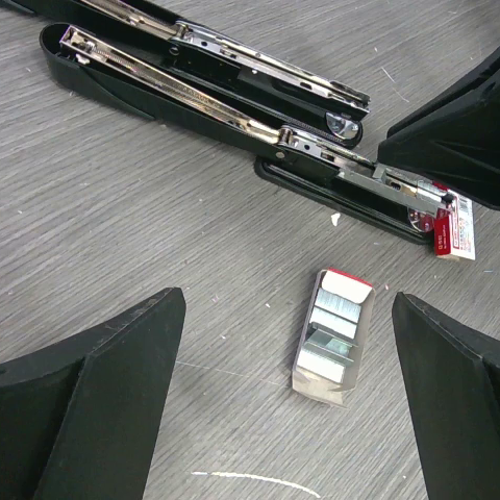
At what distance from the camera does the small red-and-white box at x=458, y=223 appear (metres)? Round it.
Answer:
About 0.32 metres.
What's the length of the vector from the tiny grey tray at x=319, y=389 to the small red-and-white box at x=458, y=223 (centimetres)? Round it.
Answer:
About 17 centimetres.
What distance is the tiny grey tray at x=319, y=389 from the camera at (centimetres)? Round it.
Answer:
About 25 centimetres.
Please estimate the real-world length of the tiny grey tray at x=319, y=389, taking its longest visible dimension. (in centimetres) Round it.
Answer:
About 8 centimetres.
